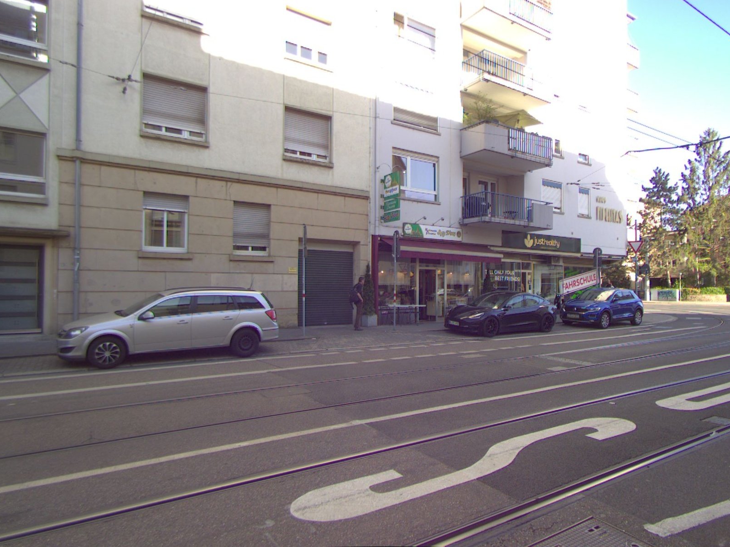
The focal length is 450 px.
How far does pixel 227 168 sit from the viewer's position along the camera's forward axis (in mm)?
14058

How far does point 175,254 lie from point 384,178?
7.66 metres

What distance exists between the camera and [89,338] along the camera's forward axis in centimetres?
907

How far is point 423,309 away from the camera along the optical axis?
19.9m

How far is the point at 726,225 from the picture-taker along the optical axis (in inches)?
2301

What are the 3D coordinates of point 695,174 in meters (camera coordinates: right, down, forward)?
(39.11, -11.26, 51.22)

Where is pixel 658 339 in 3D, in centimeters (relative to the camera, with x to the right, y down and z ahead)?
(789, 171, 1168)

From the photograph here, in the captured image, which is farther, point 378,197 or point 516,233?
point 516,233

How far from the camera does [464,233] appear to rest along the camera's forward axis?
62.7 ft

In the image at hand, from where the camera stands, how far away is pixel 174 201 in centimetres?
1353

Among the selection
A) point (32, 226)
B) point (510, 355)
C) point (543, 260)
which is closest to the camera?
point (510, 355)

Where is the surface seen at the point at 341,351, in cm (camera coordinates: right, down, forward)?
(-55, 176, 1056)

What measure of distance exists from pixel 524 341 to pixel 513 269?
1424cm

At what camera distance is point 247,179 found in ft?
47.3

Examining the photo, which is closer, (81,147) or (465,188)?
(81,147)

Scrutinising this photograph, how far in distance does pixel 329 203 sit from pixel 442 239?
17.8 ft

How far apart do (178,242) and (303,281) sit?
3975mm

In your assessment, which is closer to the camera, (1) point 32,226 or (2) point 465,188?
(1) point 32,226

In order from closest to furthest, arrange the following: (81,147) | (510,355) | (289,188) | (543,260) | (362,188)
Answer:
(510,355)
(81,147)
(289,188)
(362,188)
(543,260)

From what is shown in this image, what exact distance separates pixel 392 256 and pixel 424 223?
361 centimetres

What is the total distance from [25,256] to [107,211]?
220 centimetres

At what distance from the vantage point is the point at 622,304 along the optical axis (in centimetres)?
1811

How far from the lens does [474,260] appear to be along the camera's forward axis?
20482mm
